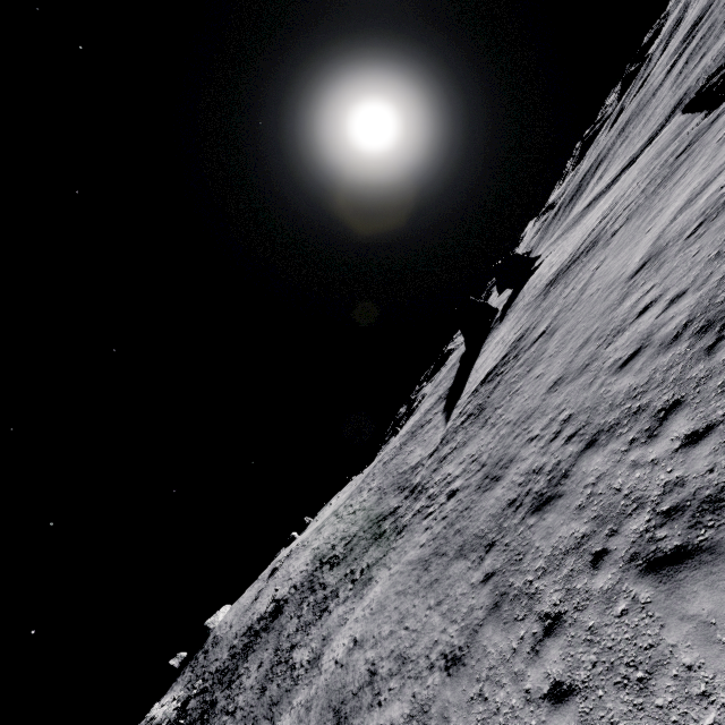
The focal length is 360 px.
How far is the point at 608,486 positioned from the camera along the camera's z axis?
6.67 metres

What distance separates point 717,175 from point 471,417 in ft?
51.2

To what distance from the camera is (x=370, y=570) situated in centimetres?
2148

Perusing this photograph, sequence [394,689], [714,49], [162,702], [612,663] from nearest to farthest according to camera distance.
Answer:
1. [612,663]
2. [394,689]
3. [162,702]
4. [714,49]

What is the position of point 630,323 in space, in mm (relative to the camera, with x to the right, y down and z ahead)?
(7575, -1105, 10250)

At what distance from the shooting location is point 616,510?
6078 millimetres

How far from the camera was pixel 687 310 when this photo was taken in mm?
7805

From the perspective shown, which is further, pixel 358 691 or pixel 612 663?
pixel 358 691

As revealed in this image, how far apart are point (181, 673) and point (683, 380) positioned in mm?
74767

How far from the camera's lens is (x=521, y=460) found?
38.5 feet

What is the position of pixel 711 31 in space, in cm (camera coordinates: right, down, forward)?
(7465, -7078, 7744)

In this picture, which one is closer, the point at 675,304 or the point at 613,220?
the point at 675,304

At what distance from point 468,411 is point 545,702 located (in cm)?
2088

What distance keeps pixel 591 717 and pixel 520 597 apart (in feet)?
9.65

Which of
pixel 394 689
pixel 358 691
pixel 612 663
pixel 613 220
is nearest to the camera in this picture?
pixel 612 663

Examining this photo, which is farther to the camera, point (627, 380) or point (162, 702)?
point (162, 702)

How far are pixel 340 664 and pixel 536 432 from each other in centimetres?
1265

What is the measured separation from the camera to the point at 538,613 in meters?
6.38

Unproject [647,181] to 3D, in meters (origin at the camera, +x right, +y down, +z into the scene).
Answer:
(15.30, -9.70, 19.47)

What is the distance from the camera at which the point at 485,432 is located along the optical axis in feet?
59.4

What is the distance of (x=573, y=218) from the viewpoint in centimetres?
7881

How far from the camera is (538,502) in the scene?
8914 millimetres

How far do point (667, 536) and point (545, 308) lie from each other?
69.7 feet
